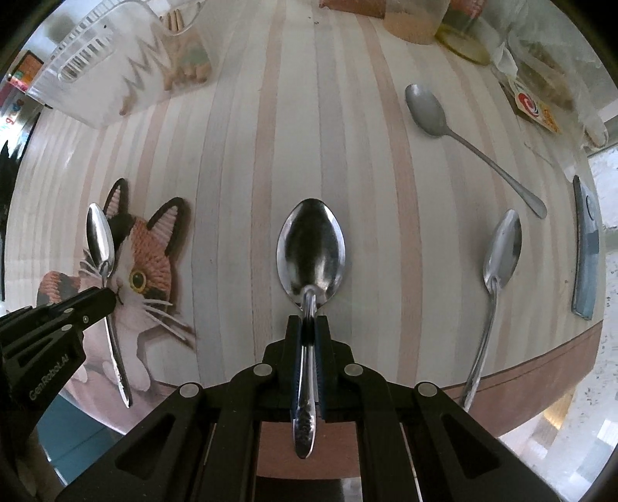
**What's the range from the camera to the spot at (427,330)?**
124 millimeters

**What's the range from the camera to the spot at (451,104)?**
129 millimeters

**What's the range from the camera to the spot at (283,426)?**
125 millimeters

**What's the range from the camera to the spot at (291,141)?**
130 millimeters

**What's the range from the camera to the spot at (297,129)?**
130 millimeters

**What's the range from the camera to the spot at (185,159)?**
132 millimeters

